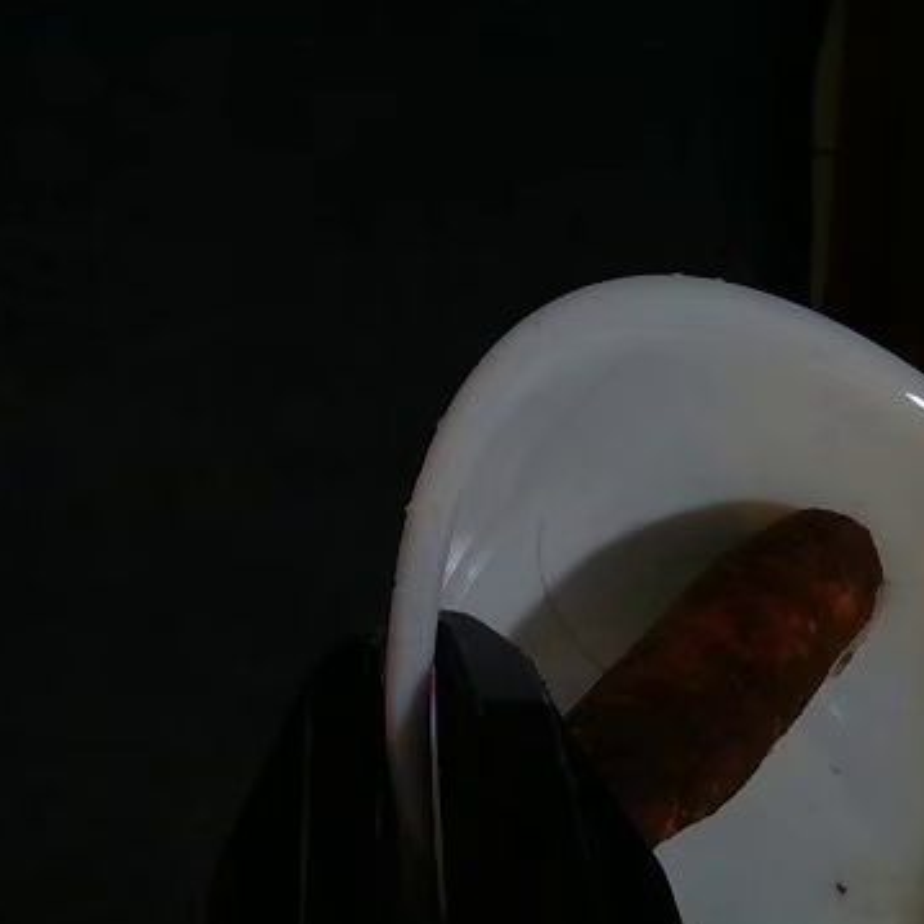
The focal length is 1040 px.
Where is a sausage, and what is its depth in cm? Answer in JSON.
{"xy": [729, 655], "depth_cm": 13.9}
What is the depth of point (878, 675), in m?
0.17
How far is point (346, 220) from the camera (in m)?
0.64
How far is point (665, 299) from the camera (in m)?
0.14
